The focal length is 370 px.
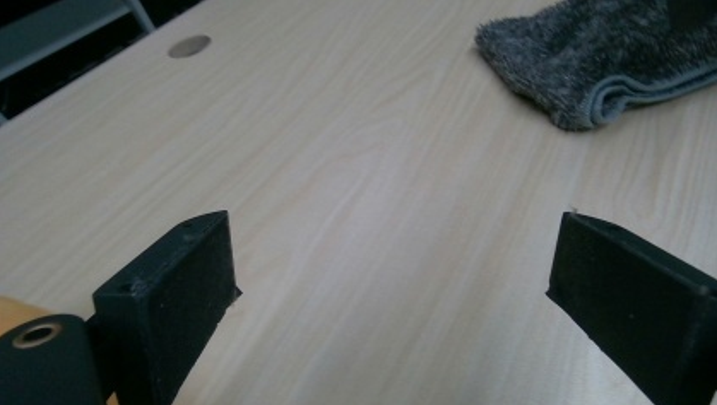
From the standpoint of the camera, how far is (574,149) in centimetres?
23.6

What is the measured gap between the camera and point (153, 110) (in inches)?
13.61

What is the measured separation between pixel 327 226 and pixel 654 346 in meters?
0.176

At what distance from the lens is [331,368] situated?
175mm

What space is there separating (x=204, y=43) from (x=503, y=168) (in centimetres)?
35.7

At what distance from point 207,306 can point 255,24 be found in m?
0.422

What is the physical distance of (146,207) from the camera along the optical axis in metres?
0.264

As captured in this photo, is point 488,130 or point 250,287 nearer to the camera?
point 250,287

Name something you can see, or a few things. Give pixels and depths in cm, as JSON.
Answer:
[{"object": "towel", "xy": [598, 57], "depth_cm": 24.6}]

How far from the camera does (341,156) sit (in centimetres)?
26.5

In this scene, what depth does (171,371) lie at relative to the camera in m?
0.067

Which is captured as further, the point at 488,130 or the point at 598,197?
the point at 488,130

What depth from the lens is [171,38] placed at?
0.442m

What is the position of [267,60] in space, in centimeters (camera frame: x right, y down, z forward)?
(-9.0, -14.1, 36.9)

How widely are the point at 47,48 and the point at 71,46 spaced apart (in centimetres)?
30.5

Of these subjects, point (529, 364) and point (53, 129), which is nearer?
point (529, 364)

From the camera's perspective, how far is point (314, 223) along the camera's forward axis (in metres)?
0.232

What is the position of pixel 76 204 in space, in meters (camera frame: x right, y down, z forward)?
(-0.214, 0.001, 0.279)
